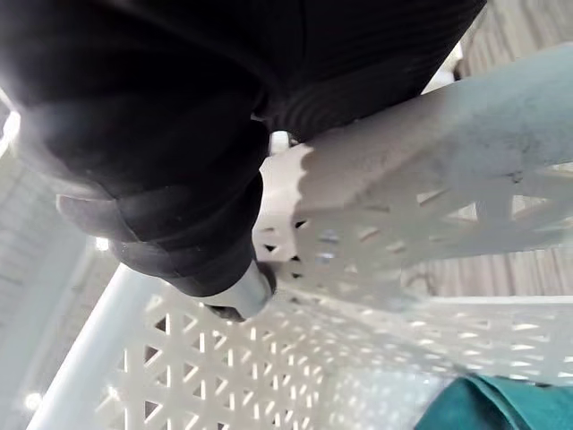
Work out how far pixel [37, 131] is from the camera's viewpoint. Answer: 3.9 centimeters
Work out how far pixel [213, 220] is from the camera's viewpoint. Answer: 6.1 centimeters
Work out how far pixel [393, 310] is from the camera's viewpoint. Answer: 14.0 centimeters
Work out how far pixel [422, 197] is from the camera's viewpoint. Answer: 8.0 centimeters
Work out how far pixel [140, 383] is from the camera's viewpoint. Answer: 10.2 centimeters
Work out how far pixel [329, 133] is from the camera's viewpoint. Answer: 8.6 centimeters
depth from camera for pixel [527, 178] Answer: 6.8 centimeters
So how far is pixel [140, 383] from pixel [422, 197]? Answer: 11.9 centimeters
